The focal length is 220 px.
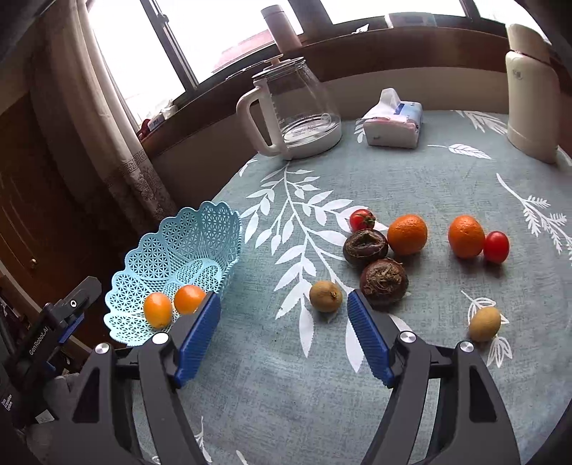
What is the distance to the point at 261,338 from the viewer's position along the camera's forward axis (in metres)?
0.183

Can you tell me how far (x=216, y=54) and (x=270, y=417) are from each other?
98.7cm

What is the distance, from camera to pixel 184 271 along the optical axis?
283 millimetres

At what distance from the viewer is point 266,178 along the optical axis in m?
0.384

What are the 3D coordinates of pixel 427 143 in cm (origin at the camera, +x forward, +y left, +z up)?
(28.7, -23.9, 15.4)

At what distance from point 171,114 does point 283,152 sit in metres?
0.640

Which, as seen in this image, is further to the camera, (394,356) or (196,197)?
(196,197)

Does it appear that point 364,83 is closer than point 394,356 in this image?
No

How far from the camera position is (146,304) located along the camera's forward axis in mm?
208

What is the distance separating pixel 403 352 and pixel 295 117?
40.5 cm

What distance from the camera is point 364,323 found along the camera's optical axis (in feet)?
0.294

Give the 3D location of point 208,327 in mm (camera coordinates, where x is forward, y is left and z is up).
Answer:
(95, 37, -44)

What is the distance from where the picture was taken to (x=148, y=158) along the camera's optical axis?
33.52 inches

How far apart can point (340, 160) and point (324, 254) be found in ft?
0.628

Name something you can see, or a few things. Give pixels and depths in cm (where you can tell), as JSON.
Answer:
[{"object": "light blue lattice basket", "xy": [179, 240], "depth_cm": 31.0}, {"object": "glass kettle", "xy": [293, 111]}, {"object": "tissue pack", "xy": [391, 125], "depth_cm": 29.1}, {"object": "cream flask", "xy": [533, 93]}]

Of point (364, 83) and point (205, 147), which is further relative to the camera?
point (205, 147)

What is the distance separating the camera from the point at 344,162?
32.9 centimetres

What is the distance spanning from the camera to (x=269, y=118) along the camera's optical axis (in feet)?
1.182
